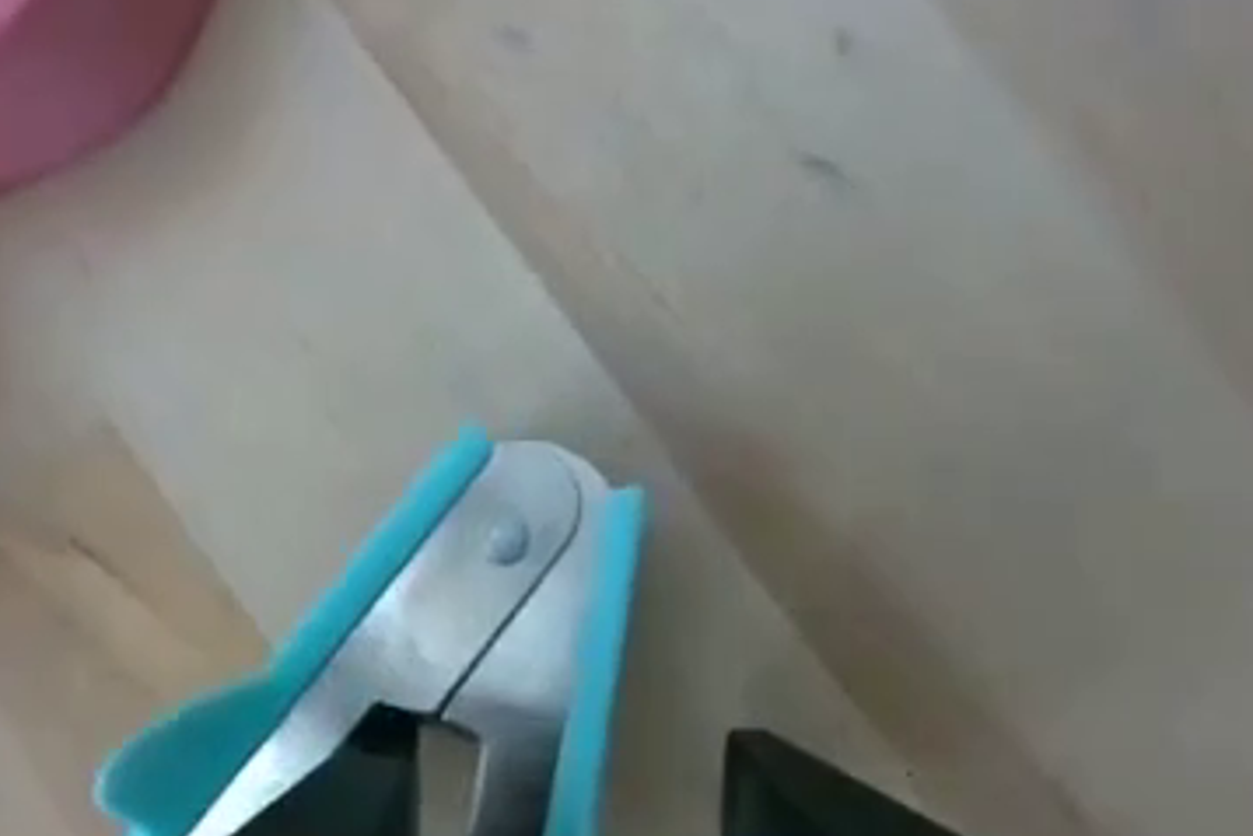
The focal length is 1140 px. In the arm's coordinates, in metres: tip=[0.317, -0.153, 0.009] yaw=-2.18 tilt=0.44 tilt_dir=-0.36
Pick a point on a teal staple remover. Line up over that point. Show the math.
Teal staple remover: at (463, 634)
Spot straight below the gripper: (573, 776)
Error right in the image ~ -0.010 m
Error up in the image ~ 0.014 m
Image right, in the arm's axes = (cos(yaw), sin(yaw)) = (cos(-2.18), sin(-2.18)) = (-0.572, -0.820)
Image up, in the arm's axes = (-sin(yaw), cos(yaw)) = (0.820, -0.572)
Move = error right * image right + error up * image up = -0.010 * (-0.572, -0.820) + 0.014 * (0.820, -0.572) = (0.017, 0.000) m
Target = tip + move = (0.317, -0.153) + (0.017, 0.000) = (0.334, -0.153) m
Distance to move = sqrt(0.017**2 + 0.000**2) = 0.017 m
Lined up before moving (within 0.02 m)? 0.017 < 0.02, so yes
